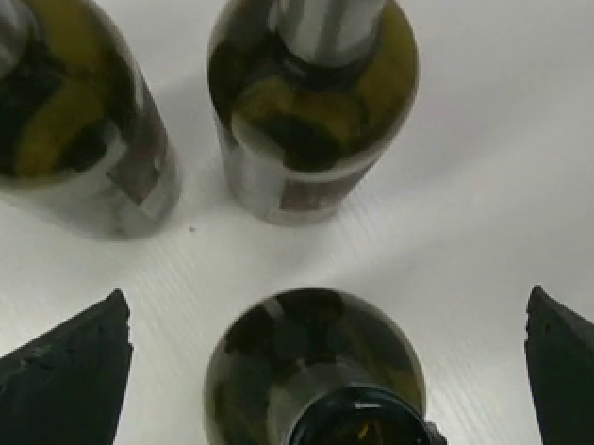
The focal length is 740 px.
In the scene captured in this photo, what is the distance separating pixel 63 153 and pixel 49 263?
198 mm

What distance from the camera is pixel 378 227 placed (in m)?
0.44

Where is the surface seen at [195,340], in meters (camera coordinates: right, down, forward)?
(-0.056, 0.066, 0.422)

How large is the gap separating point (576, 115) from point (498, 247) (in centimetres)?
9.9

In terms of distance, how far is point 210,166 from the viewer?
435mm

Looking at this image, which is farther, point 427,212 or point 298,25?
point 427,212

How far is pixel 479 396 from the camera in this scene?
42.6cm

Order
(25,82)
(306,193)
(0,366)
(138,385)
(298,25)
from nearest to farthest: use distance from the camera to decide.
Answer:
(0,366), (298,25), (25,82), (306,193), (138,385)

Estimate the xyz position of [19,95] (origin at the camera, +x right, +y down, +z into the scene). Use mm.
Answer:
(-79, -37, 219)

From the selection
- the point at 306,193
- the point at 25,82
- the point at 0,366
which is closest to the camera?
the point at 0,366

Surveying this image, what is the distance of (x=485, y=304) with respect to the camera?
43.3cm

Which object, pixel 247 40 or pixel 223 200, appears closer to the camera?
pixel 247 40

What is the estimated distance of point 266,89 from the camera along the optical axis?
23.5cm

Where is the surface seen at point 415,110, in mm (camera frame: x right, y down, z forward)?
(73, -68, 447)

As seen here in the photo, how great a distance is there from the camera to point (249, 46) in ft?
0.77

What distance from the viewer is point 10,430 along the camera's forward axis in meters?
0.10

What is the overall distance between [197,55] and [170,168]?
0.10m

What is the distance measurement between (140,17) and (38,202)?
8.23 inches

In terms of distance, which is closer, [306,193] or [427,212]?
[306,193]

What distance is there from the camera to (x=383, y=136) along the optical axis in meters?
0.25

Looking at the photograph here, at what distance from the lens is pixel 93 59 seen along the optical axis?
235 millimetres

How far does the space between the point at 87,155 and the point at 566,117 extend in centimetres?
31.6

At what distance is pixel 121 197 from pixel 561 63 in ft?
0.96
